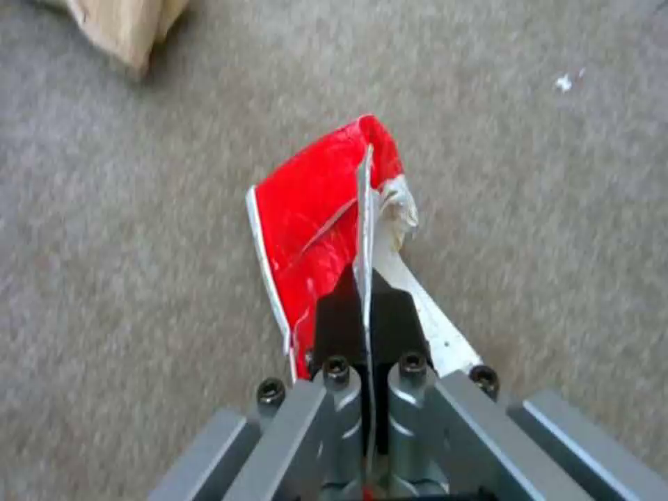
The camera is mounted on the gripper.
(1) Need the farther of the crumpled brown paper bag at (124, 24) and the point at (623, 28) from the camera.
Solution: point at (623, 28)
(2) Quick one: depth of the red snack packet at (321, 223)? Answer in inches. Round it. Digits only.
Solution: 6
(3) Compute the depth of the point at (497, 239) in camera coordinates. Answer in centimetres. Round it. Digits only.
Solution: 18
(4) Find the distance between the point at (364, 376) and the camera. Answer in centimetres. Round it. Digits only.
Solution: 9
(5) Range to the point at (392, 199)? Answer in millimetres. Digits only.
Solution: 145
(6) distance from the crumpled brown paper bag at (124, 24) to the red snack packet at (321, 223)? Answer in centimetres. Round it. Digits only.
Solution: 13
